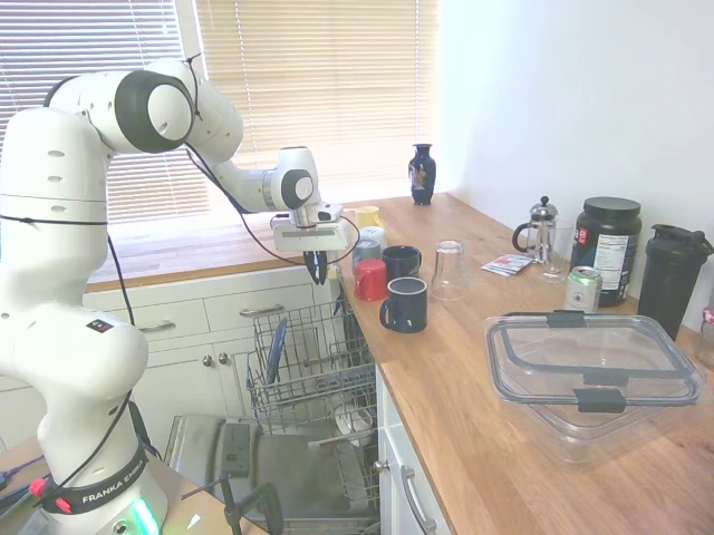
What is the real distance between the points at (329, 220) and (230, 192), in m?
0.230
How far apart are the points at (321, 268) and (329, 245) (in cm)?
7.3
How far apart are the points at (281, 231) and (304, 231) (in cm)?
6.0
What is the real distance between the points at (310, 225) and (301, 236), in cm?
4.6
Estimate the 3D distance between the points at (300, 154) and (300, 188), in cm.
9.2
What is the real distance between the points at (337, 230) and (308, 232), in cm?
8.0
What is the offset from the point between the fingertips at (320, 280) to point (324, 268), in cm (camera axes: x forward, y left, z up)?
-2.1, -1.0, 3.2
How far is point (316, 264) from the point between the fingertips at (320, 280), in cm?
4.4
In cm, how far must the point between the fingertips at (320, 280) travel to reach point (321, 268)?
4.5
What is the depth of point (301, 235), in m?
1.081
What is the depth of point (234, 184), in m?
0.937
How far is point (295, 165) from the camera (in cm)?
95.7
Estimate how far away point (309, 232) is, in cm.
107.3
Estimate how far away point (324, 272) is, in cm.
112.7
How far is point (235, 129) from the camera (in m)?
0.740
